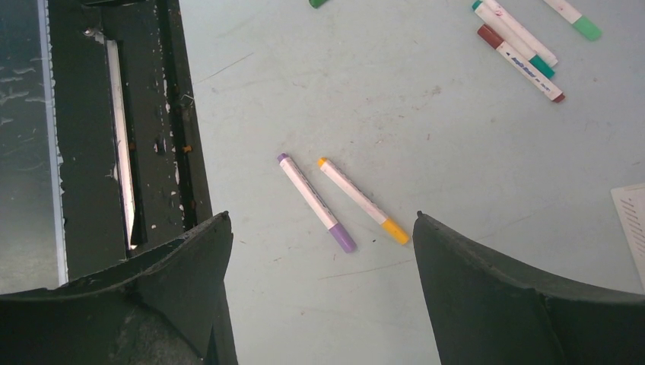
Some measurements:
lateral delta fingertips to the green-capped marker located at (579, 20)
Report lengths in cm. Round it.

30 centimeters to the right

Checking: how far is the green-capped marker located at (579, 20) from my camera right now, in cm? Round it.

roughly 38 centimeters

